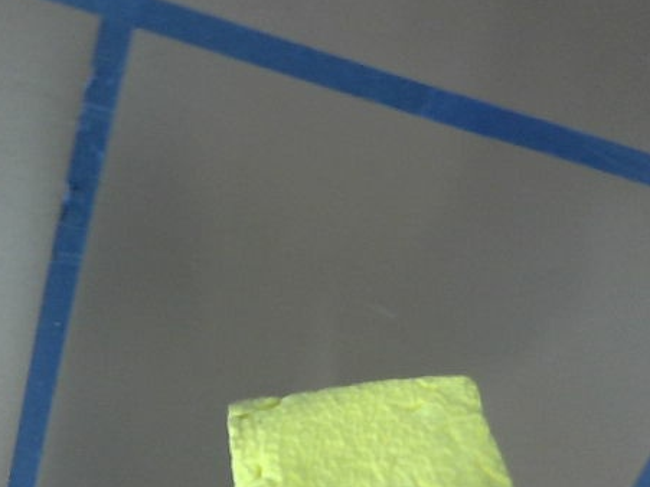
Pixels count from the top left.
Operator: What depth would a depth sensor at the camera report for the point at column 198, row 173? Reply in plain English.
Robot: Its depth is about 0.216 m.
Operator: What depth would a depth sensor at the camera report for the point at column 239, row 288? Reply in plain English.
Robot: Its depth is about 0.229 m.
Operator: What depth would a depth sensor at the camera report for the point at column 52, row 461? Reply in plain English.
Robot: Its depth is about 0.243 m.
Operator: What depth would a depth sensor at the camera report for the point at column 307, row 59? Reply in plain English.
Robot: Its depth is about 0.208 m.
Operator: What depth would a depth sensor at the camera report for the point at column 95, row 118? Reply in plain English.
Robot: Its depth is about 0.208 m.
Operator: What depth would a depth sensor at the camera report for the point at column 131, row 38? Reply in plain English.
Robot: Its depth is about 0.202 m.
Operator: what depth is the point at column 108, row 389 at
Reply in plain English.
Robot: It's 0.236 m away.
